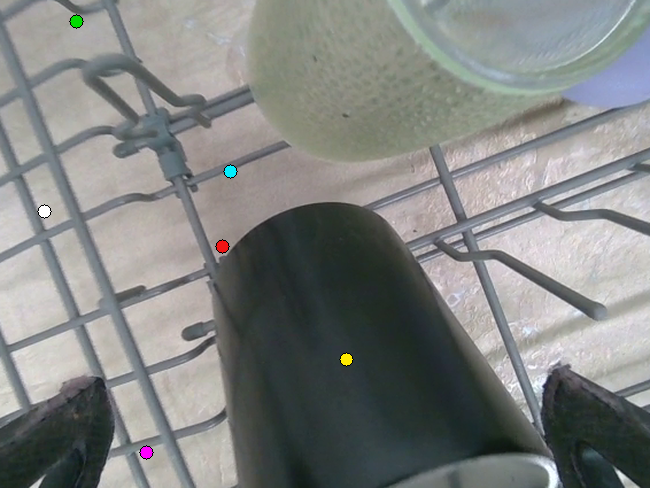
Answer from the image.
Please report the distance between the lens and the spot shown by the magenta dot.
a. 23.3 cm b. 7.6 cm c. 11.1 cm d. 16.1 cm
a
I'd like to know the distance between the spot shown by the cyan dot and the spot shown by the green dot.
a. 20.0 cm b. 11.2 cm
b
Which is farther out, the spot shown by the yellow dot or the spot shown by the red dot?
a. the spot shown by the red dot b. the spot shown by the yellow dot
a
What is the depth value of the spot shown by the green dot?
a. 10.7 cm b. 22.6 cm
b
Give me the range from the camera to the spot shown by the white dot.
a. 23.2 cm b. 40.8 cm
a
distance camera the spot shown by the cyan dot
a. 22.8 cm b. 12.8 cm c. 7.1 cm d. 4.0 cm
a
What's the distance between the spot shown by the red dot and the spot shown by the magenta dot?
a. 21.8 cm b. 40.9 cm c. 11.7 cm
c
